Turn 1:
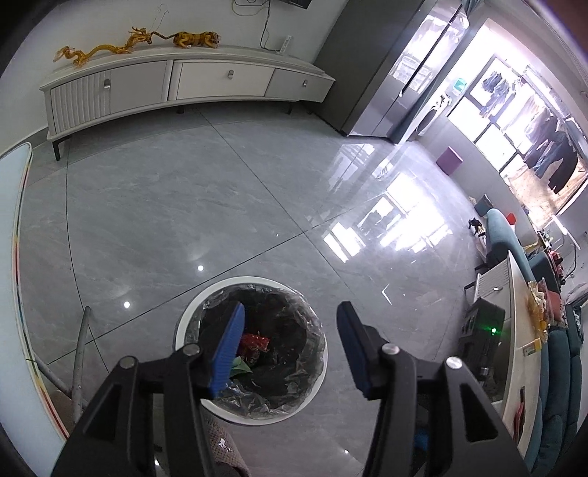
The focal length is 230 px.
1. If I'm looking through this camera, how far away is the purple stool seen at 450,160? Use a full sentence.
In camera coordinates, the purple stool seen at 450,160 has a depth of 101.3 inches.
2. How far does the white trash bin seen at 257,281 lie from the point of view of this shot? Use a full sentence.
The white trash bin seen at 257,281 sits 15.2 inches from the camera.
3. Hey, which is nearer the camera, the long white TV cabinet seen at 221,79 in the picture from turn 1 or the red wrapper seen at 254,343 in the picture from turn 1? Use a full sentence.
Of the two, the long white TV cabinet seen at 221,79 in the picture from turn 1 and the red wrapper seen at 254,343 in the picture from turn 1, the one nearest the camera is the red wrapper.
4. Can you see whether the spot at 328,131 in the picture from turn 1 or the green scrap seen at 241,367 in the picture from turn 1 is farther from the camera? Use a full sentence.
From the camera's viewpoint, the farther of the spot at 328,131 in the picture from turn 1 and the green scrap seen at 241,367 in the picture from turn 1 is the spot at 328,131 in the picture from turn 1.
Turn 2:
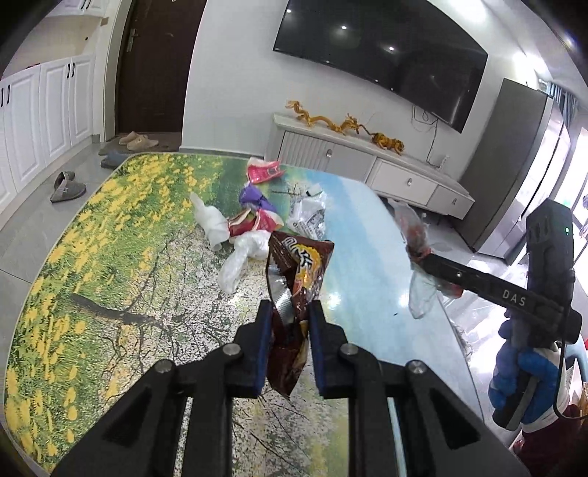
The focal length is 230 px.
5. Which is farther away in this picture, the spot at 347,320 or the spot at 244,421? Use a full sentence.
When the spot at 347,320 and the spot at 244,421 are compared by camera distance, the farther is the spot at 347,320.
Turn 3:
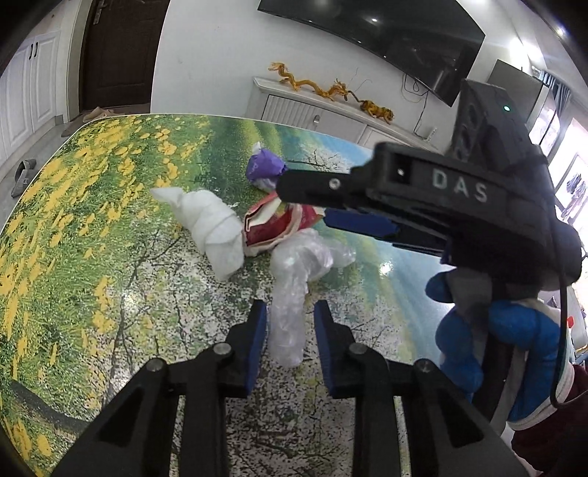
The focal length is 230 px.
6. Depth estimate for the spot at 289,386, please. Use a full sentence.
Relative to the camera, the spot at 289,386 sits at a depth of 4.2 inches.
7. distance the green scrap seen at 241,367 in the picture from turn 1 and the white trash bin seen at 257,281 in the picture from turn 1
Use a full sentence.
The white trash bin seen at 257,281 in the picture from turn 1 lies at a distance from the green scrap seen at 241,367 in the picture from turn 1 of about 7.4 inches.
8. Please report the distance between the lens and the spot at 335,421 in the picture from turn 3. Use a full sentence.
The range from the camera to the spot at 335,421 in the picture from turn 3 is 3.9 inches.
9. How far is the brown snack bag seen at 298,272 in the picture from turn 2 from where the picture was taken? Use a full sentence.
The brown snack bag seen at 298,272 in the picture from turn 2 has a depth from the camera of 4.8 inches.
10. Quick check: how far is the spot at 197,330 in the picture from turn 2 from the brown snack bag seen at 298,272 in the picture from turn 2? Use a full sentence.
distance from the spot at 197,330 in the picture from turn 2 to the brown snack bag seen at 298,272 in the picture from turn 2 is roughly 5.1 inches
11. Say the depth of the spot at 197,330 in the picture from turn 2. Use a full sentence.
The spot at 197,330 in the picture from turn 2 appears at a camera distance of 7.4 inches.
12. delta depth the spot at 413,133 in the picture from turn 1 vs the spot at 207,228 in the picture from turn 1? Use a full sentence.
The offset in depth of the spot at 413,133 in the picture from turn 1 relative to the spot at 207,228 in the picture from turn 1 is 73.1 inches.
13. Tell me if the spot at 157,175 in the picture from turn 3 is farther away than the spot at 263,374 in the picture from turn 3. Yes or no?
yes
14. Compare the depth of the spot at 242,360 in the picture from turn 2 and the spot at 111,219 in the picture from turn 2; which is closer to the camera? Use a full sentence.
Of the spot at 111,219 in the picture from turn 2 and the spot at 242,360 in the picture from turn 2, the one nearer the lens is the spot at 242,360 in the picture from turn 2.
